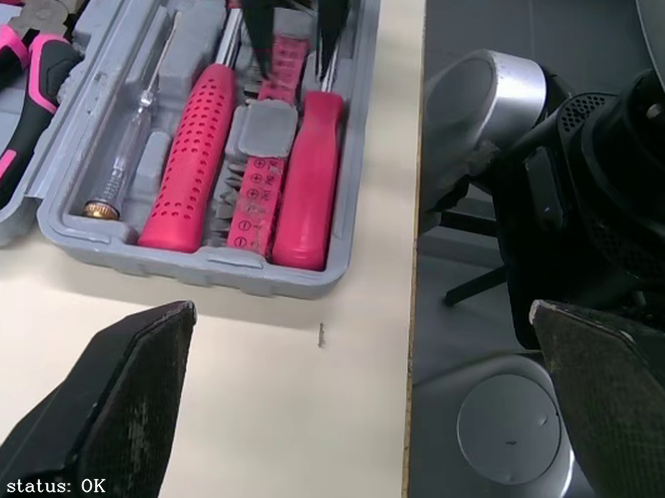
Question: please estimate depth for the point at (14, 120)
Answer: Around 21.6 centimetres

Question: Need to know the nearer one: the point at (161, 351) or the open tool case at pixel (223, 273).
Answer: The point at (161, 351)

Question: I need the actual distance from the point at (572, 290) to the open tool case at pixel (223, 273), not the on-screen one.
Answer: Around 18.9 centimetres

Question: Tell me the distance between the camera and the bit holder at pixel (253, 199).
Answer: Around 20.8 centimetres

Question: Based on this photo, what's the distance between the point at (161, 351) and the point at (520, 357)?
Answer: Around 23.6 centimetres

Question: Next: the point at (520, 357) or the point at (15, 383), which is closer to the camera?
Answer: The point at (15, 383)

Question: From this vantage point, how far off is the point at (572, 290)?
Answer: Around 26.7 centimetres

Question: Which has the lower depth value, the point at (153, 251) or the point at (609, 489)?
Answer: The point at (609, 489)

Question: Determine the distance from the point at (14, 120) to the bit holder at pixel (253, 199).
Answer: Around 11.4 centimetres

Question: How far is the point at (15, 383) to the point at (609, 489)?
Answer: Around 18.5 centimetres

